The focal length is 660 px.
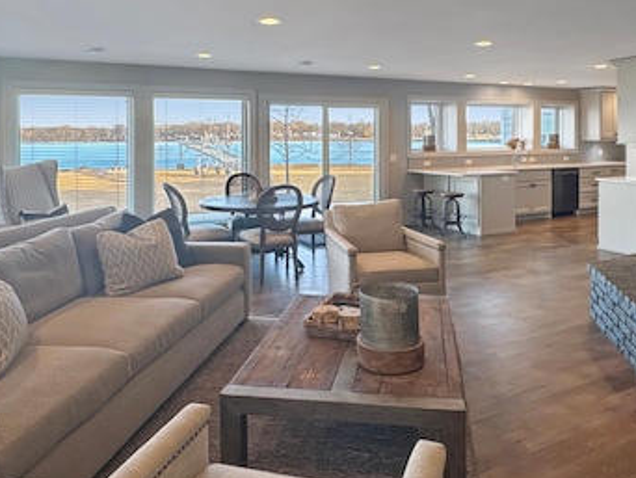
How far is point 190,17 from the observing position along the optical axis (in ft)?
16.4

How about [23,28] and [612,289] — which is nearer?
[612,289]

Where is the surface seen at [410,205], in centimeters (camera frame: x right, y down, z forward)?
(142, -51, 1008)

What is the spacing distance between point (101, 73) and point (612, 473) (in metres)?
6.98

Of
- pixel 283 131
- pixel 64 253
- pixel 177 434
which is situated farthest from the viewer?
pixel 283 131

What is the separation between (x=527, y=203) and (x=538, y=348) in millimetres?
6638

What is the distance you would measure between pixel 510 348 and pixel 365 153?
6.00m

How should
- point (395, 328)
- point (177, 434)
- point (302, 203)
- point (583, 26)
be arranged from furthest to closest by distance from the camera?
1. point (302, 203)
2. point (583, 26)
3. point (395, 328)
4. point (177, 434)

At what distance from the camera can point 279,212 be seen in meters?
6.29

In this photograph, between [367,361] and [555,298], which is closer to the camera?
[367,361]

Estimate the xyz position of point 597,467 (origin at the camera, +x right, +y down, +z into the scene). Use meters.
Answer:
(1.12, 0.92, 2.57)

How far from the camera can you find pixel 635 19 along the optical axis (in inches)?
199

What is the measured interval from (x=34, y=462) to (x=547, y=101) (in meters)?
10.6

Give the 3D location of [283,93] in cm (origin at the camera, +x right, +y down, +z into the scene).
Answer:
(-45, -192, 884)

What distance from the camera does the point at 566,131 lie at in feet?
37.9

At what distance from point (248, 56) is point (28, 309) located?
4.61 meters

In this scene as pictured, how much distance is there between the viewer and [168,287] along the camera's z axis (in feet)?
12.7

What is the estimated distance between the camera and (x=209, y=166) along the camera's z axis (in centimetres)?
859

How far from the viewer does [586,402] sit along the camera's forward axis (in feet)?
10.6

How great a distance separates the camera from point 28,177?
6.24 m

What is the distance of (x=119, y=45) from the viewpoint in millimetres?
6344

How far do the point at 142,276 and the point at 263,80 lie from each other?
5.31 m

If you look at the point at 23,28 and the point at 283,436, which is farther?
the point at 23,28
